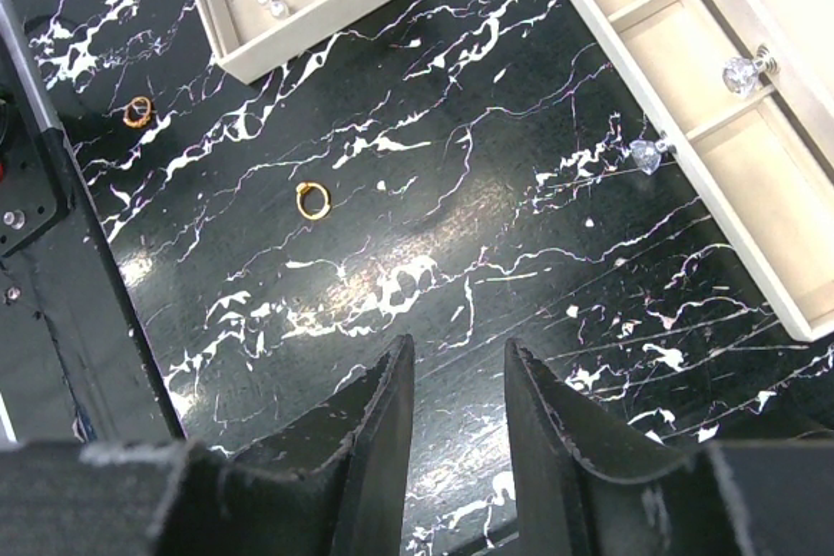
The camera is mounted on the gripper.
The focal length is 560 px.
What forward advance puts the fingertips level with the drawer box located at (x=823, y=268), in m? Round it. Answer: 0.09 m.
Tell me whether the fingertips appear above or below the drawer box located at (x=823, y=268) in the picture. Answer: Below.
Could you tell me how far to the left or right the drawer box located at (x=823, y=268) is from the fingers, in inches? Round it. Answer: 7 in to the right.
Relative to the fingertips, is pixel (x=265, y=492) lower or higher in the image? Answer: Lower.
